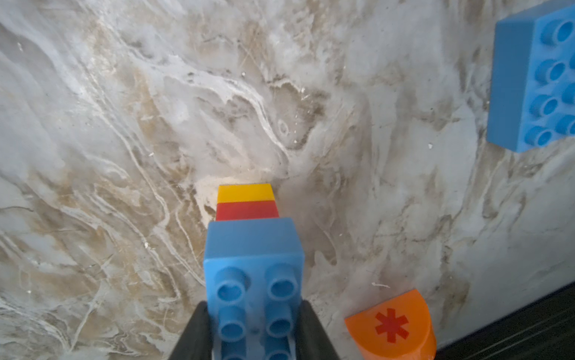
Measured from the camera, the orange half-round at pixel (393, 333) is 21 cm away.
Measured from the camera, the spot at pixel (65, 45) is 10 cm away.
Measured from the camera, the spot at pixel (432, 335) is 21 cm away.
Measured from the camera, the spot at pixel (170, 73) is 12 cm away.
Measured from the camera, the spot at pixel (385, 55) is 14 cm away.
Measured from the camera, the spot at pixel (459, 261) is 22 cm away.
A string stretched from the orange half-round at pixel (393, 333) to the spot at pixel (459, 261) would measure 7 cm.
